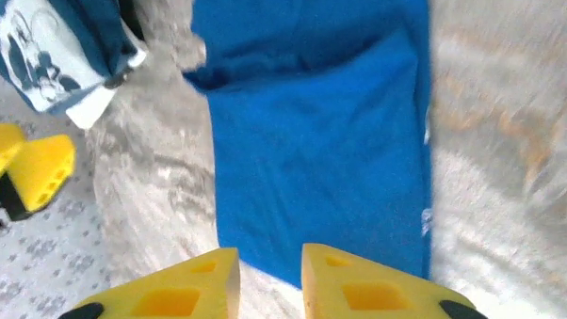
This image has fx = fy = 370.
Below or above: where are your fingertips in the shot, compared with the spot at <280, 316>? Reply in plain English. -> The fingertips appear above the spot at <280, 316> in the shot.
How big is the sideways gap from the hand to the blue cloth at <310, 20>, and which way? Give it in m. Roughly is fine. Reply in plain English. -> Maybe 0.03 m right.
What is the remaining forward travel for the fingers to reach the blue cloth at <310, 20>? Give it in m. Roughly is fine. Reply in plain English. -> Approximately 0.21 m.
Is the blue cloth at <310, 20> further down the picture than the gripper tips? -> No.
